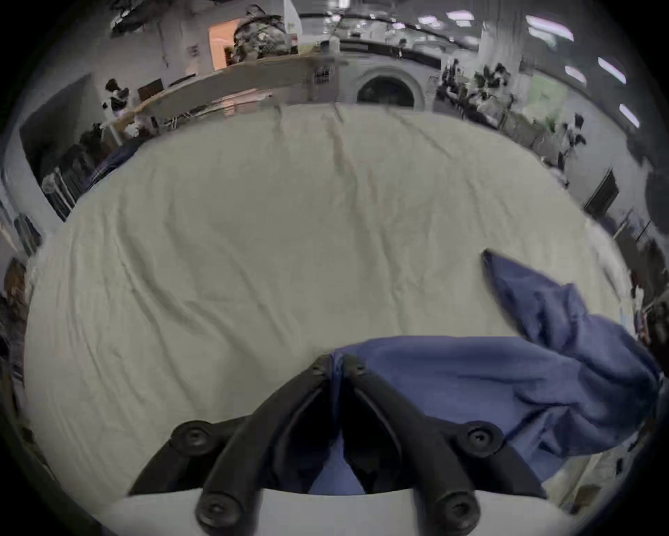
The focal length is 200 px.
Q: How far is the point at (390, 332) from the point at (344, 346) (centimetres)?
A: 4.1 centimeters.
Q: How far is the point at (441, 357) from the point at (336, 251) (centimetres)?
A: 13.1 centimeters.
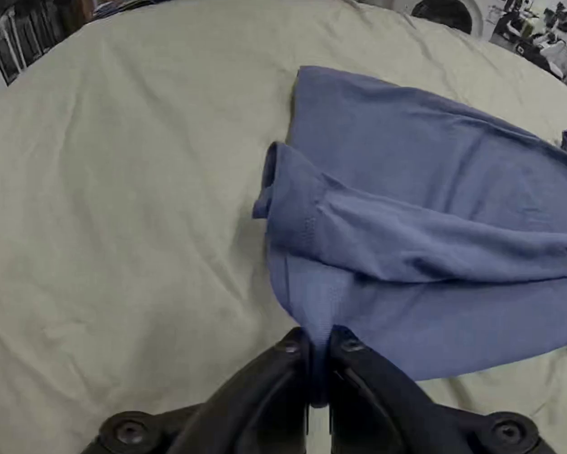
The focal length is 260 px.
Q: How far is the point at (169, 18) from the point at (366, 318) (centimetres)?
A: 61.1 centimeters.
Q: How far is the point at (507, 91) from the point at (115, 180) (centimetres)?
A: 60.9 centimeters.
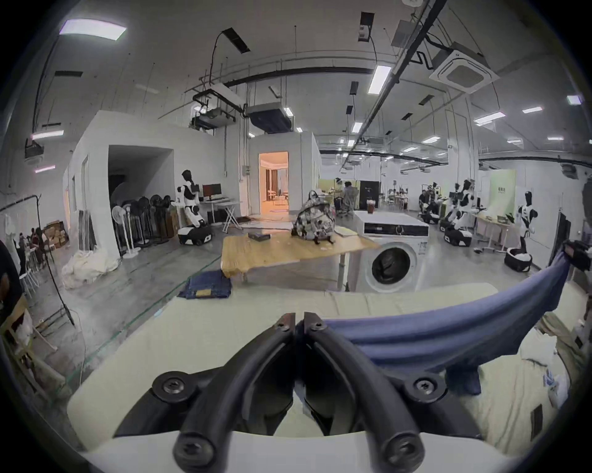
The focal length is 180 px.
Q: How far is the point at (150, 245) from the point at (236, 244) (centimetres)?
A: 377.2 centimeters.
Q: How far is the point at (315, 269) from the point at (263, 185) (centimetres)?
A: 496.3 centimeters.
